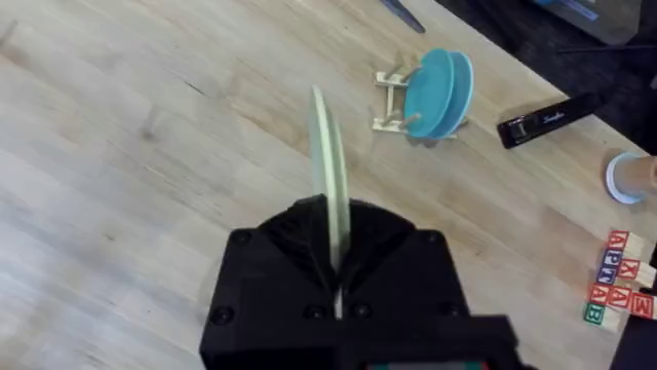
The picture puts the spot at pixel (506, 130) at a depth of 566 millimeters.
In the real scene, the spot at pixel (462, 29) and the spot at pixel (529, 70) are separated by 129 millimeters, point to point.
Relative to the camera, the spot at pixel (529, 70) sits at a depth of 601 millimeters.
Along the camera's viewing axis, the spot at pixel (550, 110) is 530 millimeters out.
